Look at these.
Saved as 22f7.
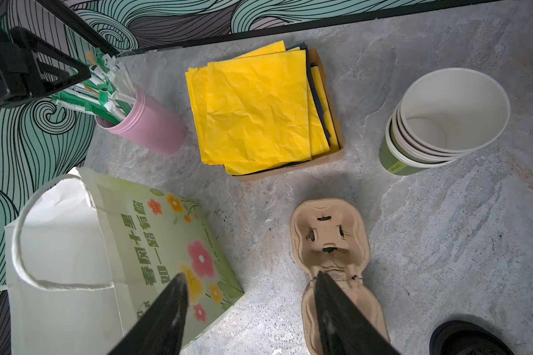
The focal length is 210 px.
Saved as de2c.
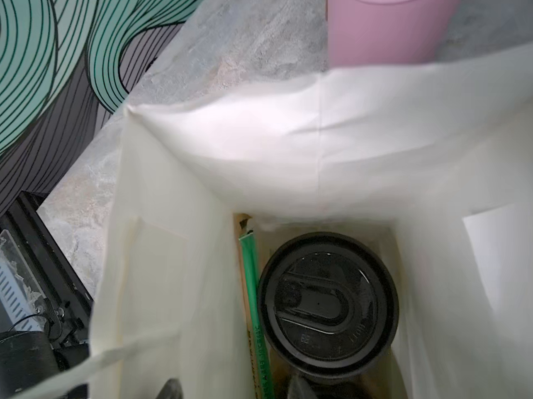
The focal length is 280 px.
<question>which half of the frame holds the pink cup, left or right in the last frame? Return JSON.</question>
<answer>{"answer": "right"}</answer>
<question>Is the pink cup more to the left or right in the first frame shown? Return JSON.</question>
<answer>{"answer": "left"}</answer>
